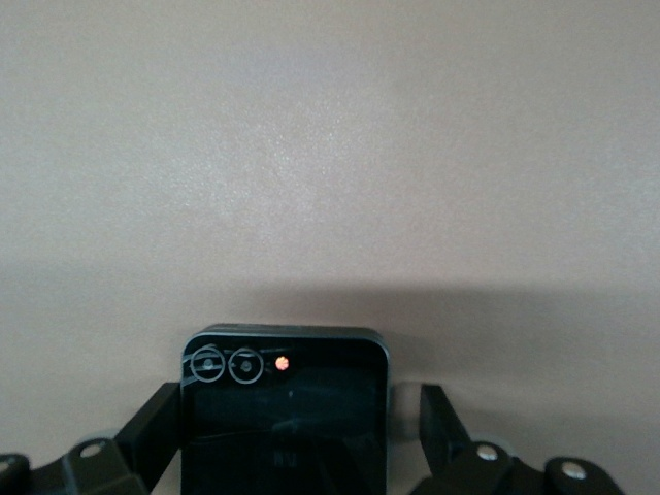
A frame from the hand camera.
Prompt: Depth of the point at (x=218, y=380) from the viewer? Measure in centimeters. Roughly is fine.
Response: 13 cm

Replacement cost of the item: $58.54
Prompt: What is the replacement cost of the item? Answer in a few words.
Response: $58.54

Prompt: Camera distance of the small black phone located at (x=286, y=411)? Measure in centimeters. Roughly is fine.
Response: 13 cm

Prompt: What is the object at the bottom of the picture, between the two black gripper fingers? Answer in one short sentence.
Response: It is a black phone with its back and camera lenses showing.

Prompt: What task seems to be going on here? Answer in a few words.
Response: Gripping a phone

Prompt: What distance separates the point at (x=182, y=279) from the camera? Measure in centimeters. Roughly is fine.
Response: 15 cm

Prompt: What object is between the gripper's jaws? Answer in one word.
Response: Phone

